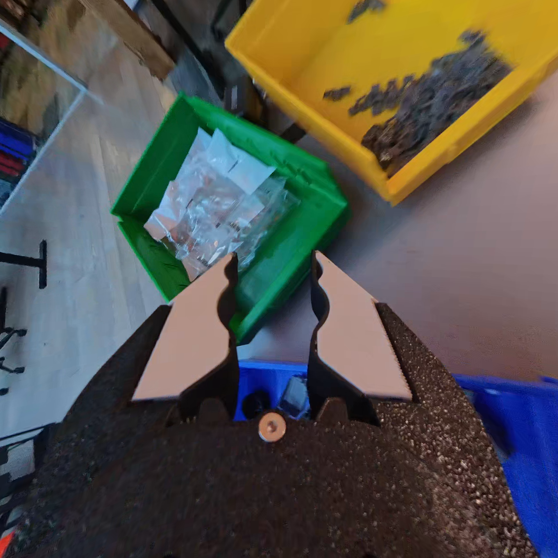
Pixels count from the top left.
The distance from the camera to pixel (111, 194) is 2.023 metres.
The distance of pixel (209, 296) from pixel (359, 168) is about 0.218 metres.
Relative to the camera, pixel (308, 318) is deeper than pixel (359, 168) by 0.052 metres.
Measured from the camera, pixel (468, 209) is 0.234 metres away.
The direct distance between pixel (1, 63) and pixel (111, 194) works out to 5.649 metres.
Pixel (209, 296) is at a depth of 0.098 metres.
